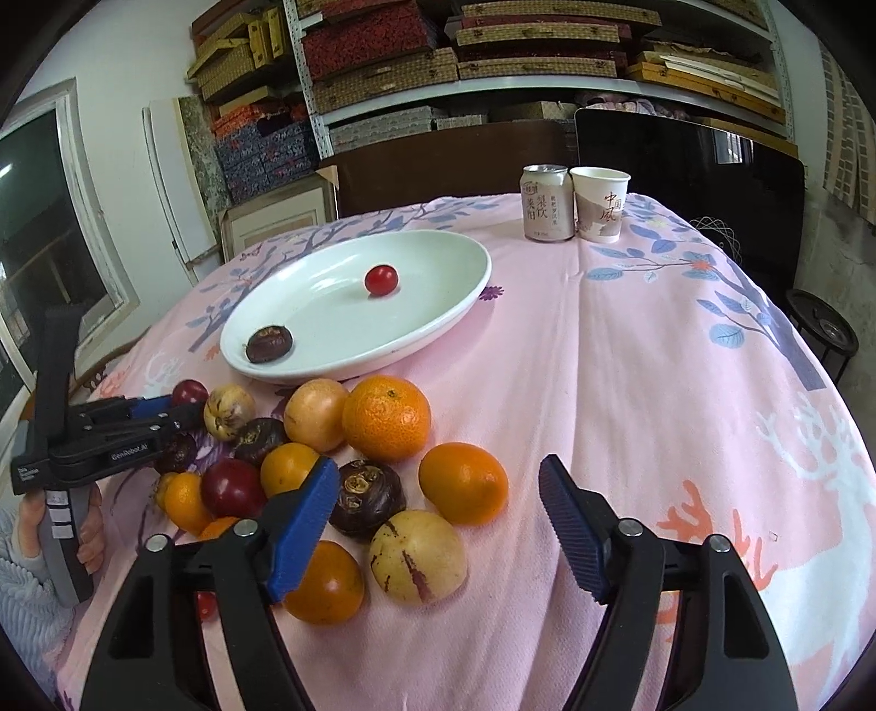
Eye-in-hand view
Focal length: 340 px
**I need the width of the orange. Answer in centimetres.**
about 3.3 cm

**Which one is deeper in the image, the paper cup or the yellow striped melon?**
the paper cup

**Give me the range from the camera to the drink can. Answer in centimetres.**
about 33.8 cm

